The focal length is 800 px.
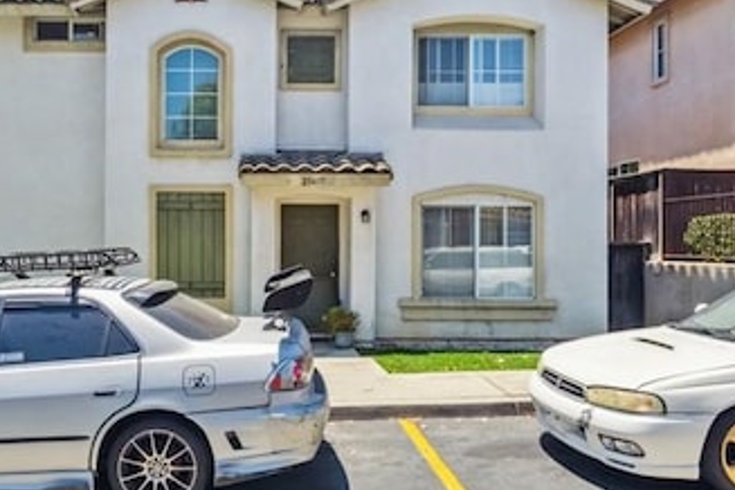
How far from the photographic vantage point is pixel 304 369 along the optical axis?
580 cm

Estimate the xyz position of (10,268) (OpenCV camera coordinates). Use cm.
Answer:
(-293, 20, 629)

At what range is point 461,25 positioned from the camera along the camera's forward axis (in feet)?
42.2

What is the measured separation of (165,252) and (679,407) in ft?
26.9

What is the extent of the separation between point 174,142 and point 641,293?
28.9ft

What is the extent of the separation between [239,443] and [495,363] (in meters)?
5.90

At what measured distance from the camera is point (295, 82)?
12.6 m

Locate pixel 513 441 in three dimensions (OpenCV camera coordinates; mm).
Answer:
(1268, 1737, 7460)

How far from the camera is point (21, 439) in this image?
5.21 m

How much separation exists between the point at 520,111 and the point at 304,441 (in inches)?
337

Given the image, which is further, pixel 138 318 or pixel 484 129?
pixel 484 129

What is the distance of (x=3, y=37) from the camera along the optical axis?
11893mm

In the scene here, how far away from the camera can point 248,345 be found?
5747 millimetres

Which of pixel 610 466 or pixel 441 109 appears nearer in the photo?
pixel 610 466

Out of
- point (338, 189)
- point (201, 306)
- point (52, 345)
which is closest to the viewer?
point (52, 345)

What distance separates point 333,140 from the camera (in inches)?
499

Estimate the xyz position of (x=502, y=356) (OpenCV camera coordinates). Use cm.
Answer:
(182, 152, 1149)

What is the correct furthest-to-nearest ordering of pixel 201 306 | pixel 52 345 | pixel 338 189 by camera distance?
pixel 338 189
pixel 201 306
pixel 52 345

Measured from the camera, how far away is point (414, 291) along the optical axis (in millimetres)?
12621

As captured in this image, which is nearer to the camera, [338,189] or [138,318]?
[138,318]

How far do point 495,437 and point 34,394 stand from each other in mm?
4209

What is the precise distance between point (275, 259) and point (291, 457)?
22.4ft

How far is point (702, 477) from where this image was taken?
235 inches
